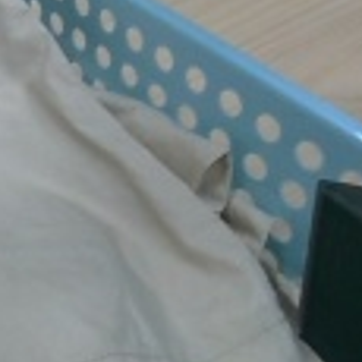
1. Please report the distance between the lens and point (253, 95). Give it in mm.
roughly 219 mm
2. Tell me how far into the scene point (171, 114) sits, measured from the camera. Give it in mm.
roughly 248 mm
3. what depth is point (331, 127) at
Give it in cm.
roughly 20.3 cm
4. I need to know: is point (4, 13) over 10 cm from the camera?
yep
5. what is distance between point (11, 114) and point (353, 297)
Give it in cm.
roughly 18.4 cm
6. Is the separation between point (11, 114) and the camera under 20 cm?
nope
